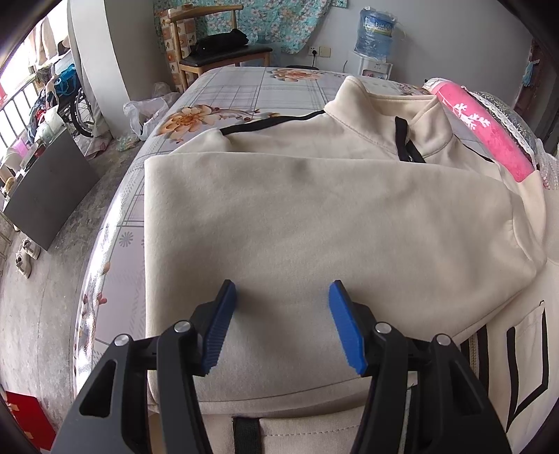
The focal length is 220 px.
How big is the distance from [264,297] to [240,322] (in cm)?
1.9

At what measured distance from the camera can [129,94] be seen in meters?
0.842

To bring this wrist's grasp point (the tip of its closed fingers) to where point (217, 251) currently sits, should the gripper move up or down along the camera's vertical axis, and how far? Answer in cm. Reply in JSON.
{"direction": "up", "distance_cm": 2.5}

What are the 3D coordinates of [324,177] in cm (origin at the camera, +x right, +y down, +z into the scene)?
(3.5, -4.4, 15.8)

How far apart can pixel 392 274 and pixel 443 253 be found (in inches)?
2.07

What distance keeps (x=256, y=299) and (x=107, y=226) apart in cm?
15.7

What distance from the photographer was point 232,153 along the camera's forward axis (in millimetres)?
162

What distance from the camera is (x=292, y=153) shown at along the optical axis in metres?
0.189

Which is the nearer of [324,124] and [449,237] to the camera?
[449,237]

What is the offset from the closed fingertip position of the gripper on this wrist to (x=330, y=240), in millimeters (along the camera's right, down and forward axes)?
(33, -31, 3)

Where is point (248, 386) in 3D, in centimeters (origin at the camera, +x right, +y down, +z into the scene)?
(-1.5, 7.5, 8.6)

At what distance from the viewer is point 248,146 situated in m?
0.189

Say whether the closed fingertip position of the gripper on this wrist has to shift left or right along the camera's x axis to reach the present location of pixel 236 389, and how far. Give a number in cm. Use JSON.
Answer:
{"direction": "left", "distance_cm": 2.1}

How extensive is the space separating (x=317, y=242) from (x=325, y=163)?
70 mm

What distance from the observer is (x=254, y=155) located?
16.2cm

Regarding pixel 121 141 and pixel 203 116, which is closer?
pixel 203 116

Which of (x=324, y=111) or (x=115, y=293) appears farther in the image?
(x=324, y=111)

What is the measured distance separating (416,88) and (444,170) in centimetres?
38.8

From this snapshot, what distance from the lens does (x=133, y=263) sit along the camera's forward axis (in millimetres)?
133

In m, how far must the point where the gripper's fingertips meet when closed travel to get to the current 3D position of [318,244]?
0.038

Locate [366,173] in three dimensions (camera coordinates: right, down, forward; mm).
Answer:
(68, -48, 154)

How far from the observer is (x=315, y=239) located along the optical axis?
5.25 inches

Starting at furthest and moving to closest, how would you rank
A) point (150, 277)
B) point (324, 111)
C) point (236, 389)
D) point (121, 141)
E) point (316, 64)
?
1. point (316, 64)
2. point (121, 141)
3. point (324, 111)
4. point (150, 277)
5. point (236, 389)

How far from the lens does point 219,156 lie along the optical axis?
15.8cm

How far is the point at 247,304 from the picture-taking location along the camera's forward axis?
11.1 cm

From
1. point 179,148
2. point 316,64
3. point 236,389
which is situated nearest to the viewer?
point 236,389

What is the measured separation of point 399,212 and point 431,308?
0.246 ft
